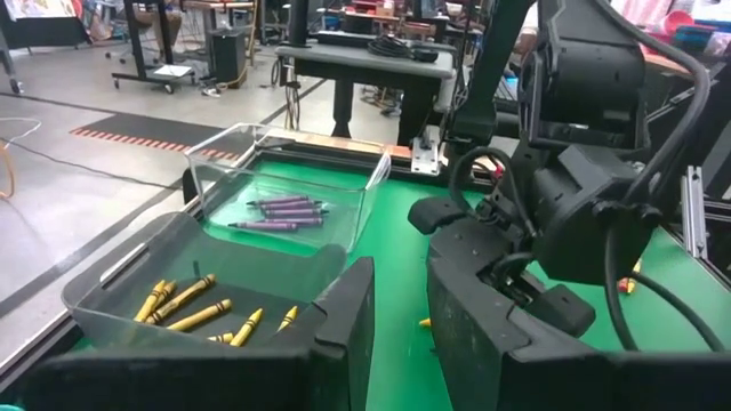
- wrist view, fingers at the dark bin seen at column 195, row 308, up or down?
- Down.
- tcp to the dark bin seen at column 195, row 308 along the approach axis, how far
- 8.4 inches.
- left/right distance from the fingertips to the dark bin seen at column 195, row 308
- Left: 7.2 inches.
